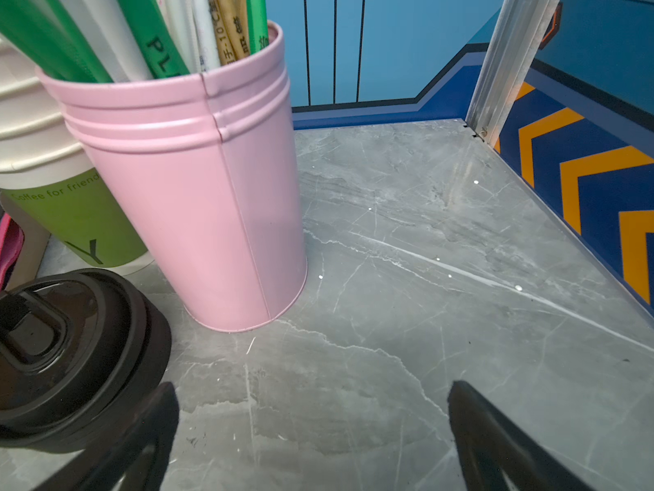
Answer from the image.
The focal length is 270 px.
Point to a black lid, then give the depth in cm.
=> [57, 361], 13.7 cm
